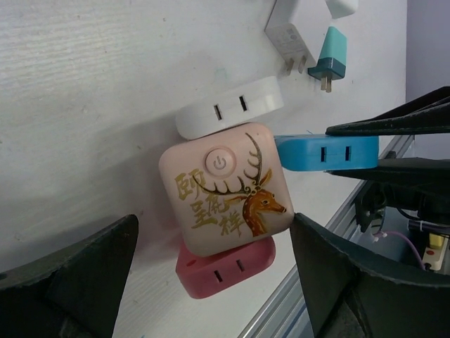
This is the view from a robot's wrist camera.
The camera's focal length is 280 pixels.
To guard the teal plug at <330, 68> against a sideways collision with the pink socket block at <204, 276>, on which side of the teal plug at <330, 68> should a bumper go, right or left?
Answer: left
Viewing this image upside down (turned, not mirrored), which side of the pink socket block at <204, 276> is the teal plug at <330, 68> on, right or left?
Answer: left
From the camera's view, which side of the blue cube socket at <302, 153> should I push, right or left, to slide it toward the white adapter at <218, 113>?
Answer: right
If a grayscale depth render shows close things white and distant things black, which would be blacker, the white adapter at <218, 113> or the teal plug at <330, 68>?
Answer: the teal plug
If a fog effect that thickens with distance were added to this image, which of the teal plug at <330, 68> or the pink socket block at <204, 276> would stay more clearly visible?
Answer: the pink socket block
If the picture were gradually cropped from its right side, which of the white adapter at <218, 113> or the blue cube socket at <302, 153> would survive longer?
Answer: the white adapter
